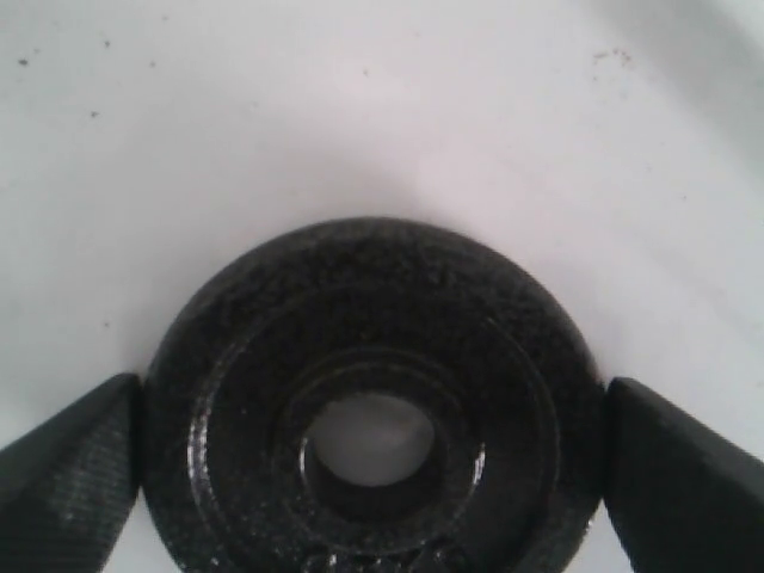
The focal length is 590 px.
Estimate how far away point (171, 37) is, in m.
0.085
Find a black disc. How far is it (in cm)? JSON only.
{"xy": [407, 310], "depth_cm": 9.6}
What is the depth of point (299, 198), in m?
0.093
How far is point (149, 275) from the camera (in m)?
0.094
